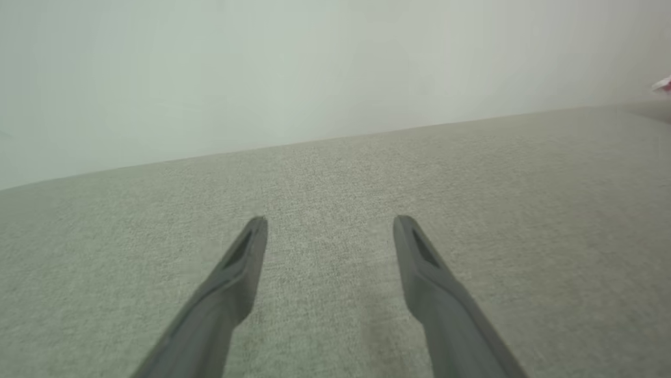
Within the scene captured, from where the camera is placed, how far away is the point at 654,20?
537 millimetres

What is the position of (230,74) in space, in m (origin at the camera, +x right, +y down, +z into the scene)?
(-0.137, -0.150, 0.422)

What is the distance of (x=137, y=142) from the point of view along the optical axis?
1.409 ft

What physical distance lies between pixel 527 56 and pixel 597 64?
5.85 inches

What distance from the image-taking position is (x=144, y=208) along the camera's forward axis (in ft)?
0.702

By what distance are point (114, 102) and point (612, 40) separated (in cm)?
76.9

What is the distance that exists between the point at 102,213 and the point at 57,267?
5.4cm

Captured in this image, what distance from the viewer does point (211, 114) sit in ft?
1.439

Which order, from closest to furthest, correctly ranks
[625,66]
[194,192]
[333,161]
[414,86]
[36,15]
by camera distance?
1. [194,192]
2. [333,161]
3. [36,15]
4. [414,86]
5. [625,66]

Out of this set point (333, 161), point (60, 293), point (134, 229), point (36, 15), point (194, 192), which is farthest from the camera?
point (36, 15)

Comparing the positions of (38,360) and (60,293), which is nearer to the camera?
(38,360)

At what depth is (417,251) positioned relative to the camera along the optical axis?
0.296 ft

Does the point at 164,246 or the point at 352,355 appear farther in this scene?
the point at 164,246

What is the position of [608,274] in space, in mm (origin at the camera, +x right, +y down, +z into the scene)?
(127, 39, 141)

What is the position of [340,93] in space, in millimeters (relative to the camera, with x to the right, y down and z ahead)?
(7, -137, 469)

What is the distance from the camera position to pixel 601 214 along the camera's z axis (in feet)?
0.590

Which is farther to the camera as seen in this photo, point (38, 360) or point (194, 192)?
point (194, 192)

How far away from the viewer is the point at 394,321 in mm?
126

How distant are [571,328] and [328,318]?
0.097 metres

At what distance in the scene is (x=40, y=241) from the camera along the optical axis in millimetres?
191

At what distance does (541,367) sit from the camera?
4.24 inches

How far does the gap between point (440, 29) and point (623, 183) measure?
338 millimetres

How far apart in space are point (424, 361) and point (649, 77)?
0.775 metres
